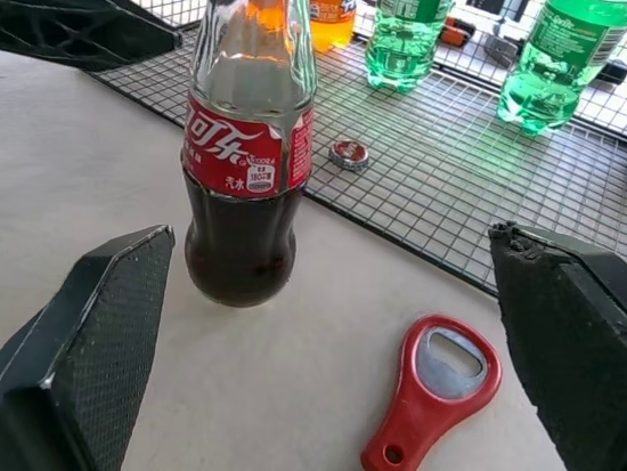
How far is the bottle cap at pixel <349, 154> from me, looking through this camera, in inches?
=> around 12.5 inches
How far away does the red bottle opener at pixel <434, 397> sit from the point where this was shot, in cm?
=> around 19.8 centimetres
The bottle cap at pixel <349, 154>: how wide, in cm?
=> around 2.7 centimetres
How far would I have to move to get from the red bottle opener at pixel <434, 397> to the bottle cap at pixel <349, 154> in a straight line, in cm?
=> around 17.0 centimetres
